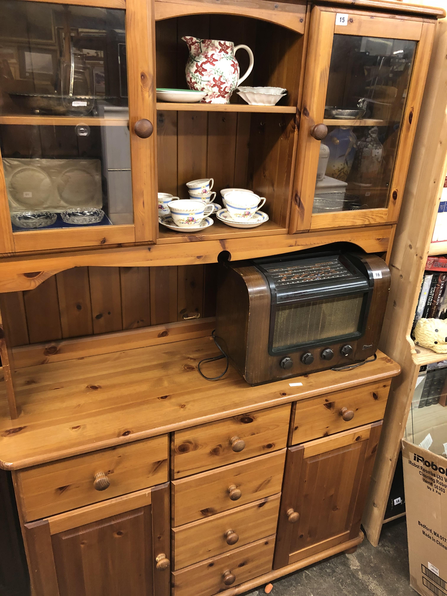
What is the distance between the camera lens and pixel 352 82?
4.08 feet

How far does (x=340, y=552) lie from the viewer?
1.72 m

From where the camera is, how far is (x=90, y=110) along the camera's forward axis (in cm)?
102

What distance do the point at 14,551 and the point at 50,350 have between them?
577 mm

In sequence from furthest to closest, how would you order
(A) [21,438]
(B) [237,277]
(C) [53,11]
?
1. (B) [237,277]
2. (A) [21,438]
3. (C) [53,11]

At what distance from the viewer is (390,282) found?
1.52m

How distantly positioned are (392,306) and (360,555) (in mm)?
954

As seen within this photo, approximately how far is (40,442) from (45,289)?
472 mm

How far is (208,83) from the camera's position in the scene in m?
1.18

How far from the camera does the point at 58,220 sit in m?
1.06

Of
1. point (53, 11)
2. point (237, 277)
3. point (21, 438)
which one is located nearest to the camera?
point (53, 11)

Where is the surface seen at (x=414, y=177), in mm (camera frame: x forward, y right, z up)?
(1441, 592, 372)

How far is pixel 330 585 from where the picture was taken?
64.2 inches

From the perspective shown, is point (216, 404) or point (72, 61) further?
point (216, 404)

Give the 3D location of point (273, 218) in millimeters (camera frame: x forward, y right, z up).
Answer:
(1369, 148, 233)

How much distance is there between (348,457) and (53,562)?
93cm

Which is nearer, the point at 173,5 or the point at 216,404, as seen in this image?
the point at 173,5

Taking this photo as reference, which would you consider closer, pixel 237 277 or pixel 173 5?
pixel 173 5

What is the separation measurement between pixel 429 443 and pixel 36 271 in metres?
1.48

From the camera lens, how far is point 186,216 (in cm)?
121

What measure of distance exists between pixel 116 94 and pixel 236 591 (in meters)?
1.51

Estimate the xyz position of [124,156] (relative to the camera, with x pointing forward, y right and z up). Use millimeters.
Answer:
(1062, -226, 322)

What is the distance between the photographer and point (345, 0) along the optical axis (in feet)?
3.68
